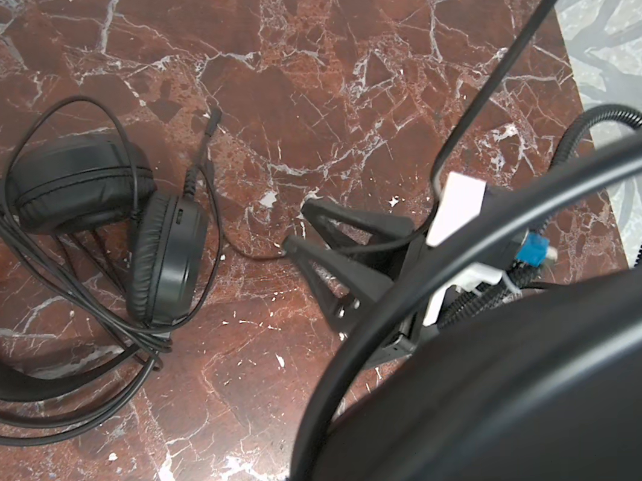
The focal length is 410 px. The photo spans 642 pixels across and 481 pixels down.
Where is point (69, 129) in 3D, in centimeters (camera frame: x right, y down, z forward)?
(-23.1, -9.3, 37.2)

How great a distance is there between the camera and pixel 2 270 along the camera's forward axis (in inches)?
12.89

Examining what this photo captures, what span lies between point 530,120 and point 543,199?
65.4 centimetres

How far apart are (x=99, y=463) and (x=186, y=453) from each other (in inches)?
2.78

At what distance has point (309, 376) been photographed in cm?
41.2

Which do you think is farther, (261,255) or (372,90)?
(372,90)

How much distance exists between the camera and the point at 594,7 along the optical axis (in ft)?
2.383

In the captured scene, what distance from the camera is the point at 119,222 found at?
0.370 meters

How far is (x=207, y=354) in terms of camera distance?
377mm

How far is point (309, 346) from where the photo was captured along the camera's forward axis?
1.377 ft

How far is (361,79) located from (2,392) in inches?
18.39

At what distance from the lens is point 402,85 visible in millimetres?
546

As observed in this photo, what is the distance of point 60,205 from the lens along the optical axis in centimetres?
27.3

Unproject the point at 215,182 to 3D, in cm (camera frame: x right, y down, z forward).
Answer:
(-10.9, -5.4, 41.7)

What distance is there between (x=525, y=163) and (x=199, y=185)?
467 millimetres

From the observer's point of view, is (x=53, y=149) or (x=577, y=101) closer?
(x=53, y=149)

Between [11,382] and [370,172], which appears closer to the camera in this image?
[11,382]

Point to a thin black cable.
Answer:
(268,260)
